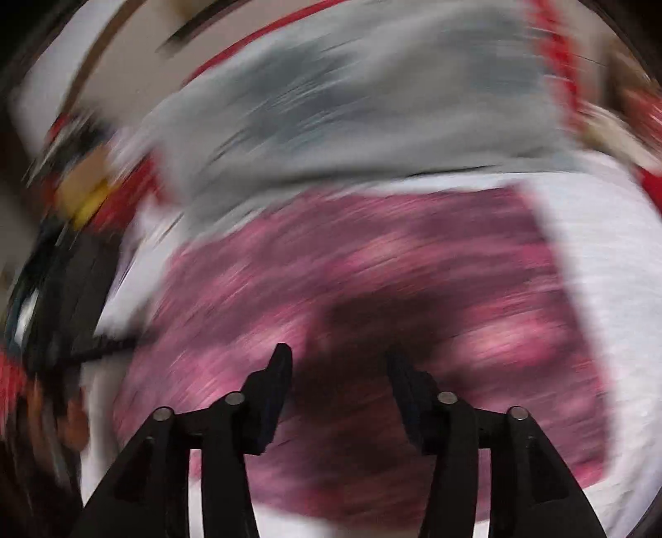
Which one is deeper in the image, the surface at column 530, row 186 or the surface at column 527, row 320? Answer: the surface at column 530, row 186
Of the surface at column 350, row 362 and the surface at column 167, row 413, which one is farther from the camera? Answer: the surface at column 350, row 362
